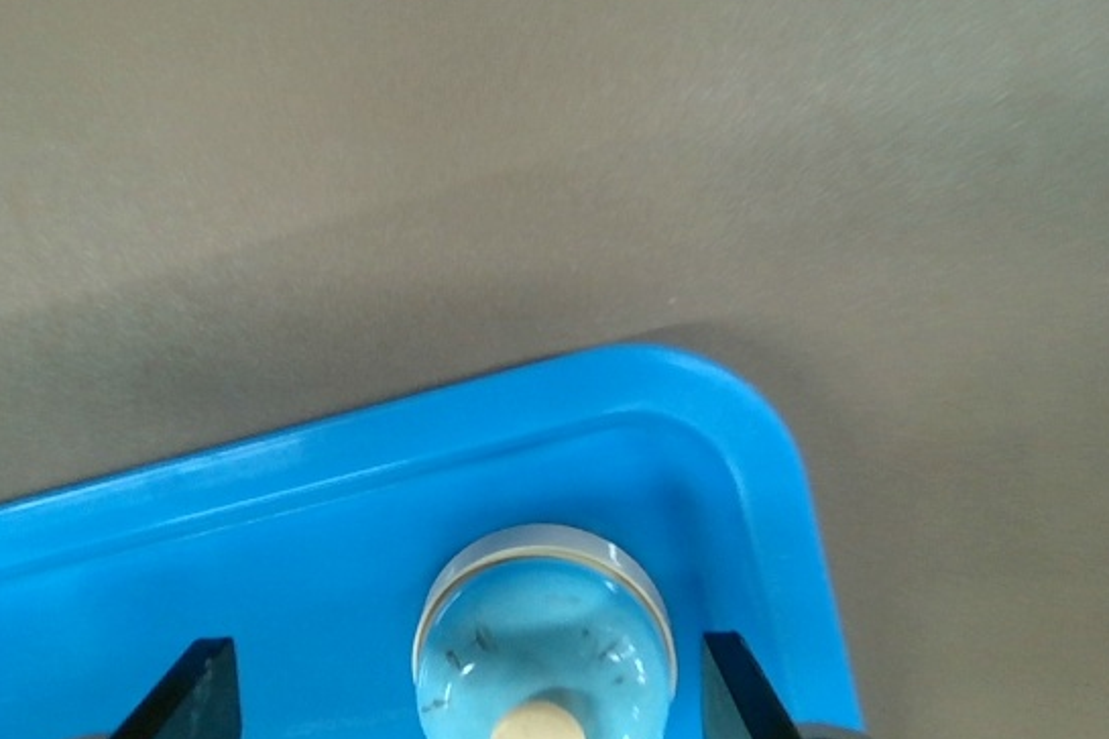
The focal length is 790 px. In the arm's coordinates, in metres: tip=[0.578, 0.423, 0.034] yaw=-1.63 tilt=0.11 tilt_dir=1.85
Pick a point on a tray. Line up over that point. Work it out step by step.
Tray: at (25, 619)
Spot straight below the gripper: (472, 639)
Offset right in the picture ≈ -0.127 m
Offset up in the picture ≈ -0.017 m, after correcting for the viewing angle (in raw pixels, the point is above the landing spot)
Picture right, in the arm's axes = (cos(yaw), sin(yaw)) = (cos(-1.63), sin(-1.63)) = (-0.059, -0.998)
Picture up, in the arm's axes = (-sin(yaw), cos(yaw)) = (0.998, -0.059)
Move = offset right × picture right + offset up × picture up = -0.127 × (-0.059, -0.998) + (-0.017) × (0.998, -0.059) = (-0.009, 0.128) m
New position = tip + move = (0.578, 0.423) + (-0.009, 0.128) = (0.569, 0.551) m
Distance to move = √((-0.009)² + 0.128²) = 0.128 m
Lined up before moving (within 0.02 m)? 0.128 ≥ 0.02, so no
